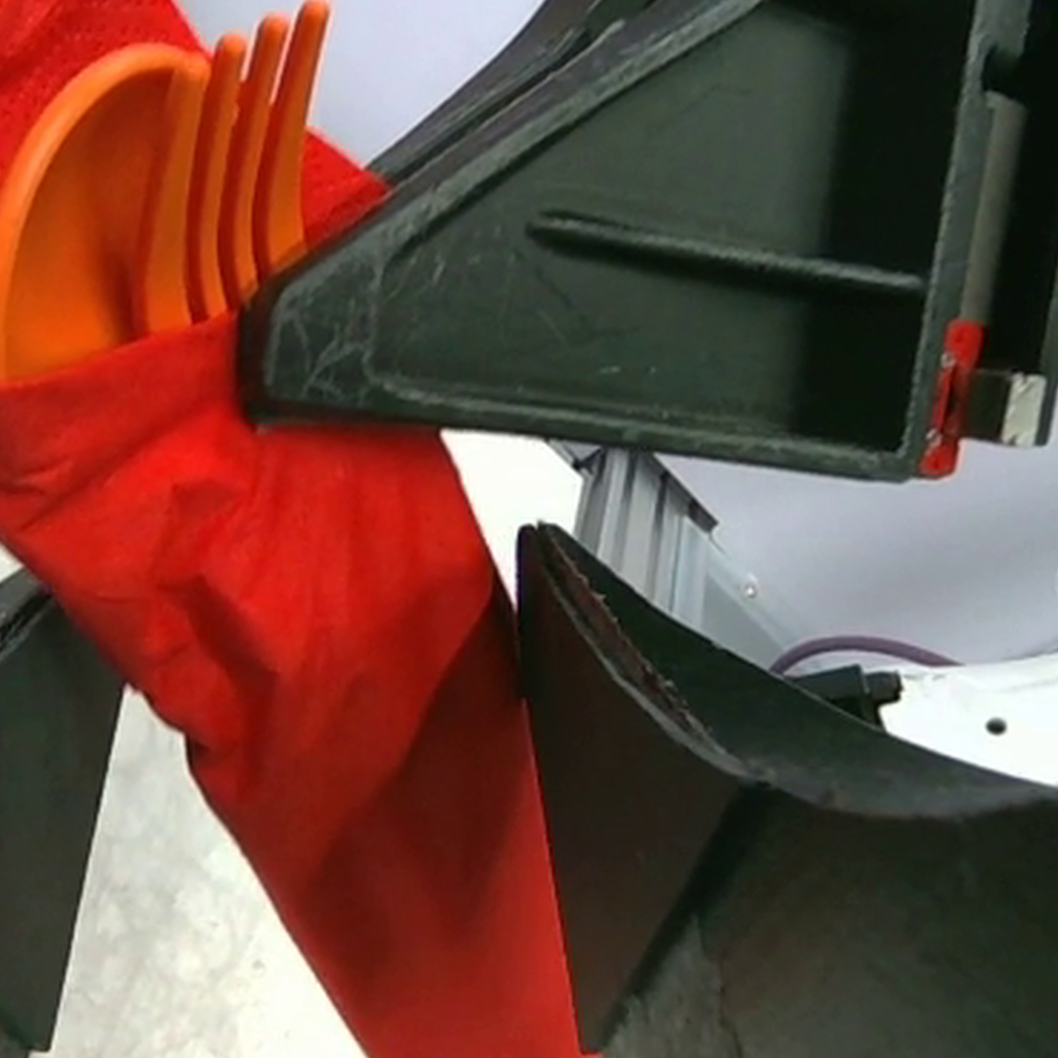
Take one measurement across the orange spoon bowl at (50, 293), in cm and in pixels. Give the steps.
Physical span ~ 2.8 cm
Edge pixels: (39, 373), (121, 49)
Apparent span = sqrt((121 - 39)**2 + (373 - 49)**2) = 334 px
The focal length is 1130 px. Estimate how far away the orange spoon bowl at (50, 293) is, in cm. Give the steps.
Distance from the camera = focal length * physical span / apparent span = 1130 * 2.8 / 334 = 9.5 cm
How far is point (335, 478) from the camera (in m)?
0.125
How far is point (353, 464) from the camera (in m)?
0.126
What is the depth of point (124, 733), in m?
0.384
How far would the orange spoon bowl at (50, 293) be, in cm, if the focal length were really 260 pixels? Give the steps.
Distance from the camera = focal length * physical span / apparent span = 260 * 2.8 / 334 = 2.2 cm
